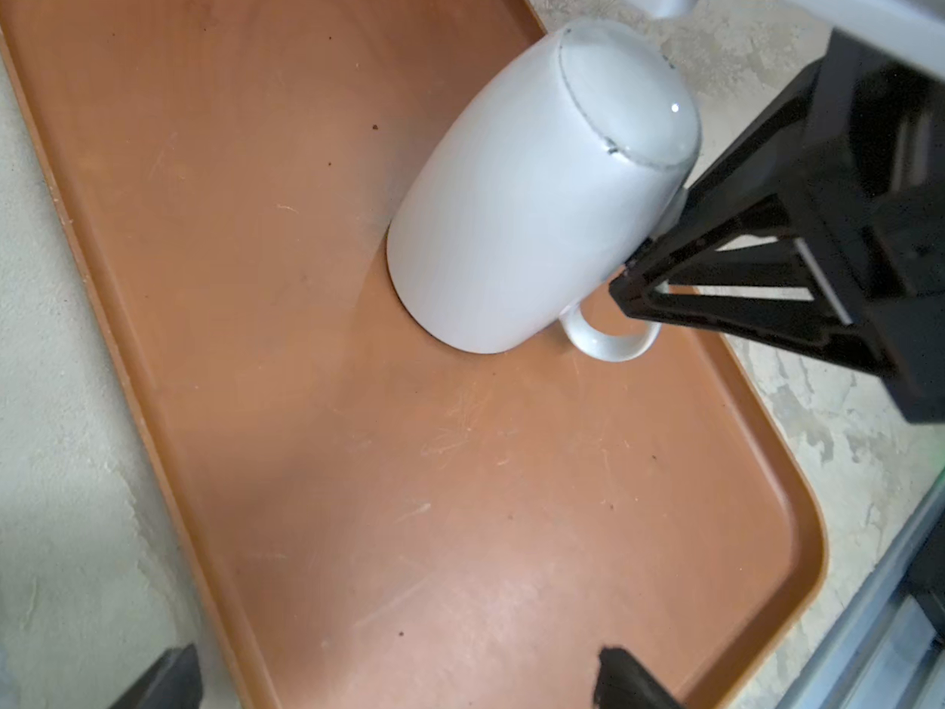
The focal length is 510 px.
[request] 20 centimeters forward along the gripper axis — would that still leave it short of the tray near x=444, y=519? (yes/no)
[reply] no
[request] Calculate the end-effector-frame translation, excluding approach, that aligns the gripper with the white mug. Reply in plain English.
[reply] Needs 4.9 centimeters right and 6.4 centimeters up to point at the white mug.
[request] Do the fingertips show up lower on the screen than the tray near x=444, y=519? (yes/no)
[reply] Yes.
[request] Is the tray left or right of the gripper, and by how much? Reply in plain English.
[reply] That's 2.0 centimeters right.
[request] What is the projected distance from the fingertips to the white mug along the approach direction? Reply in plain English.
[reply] 9.0 centimeters from the fingertips.
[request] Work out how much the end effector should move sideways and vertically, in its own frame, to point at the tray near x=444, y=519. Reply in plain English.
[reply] The in-plane displacement from the gripper axis to the tray near x=444, y=519 amounts to 2.0 centimeters right and 6.0 centimeters down.
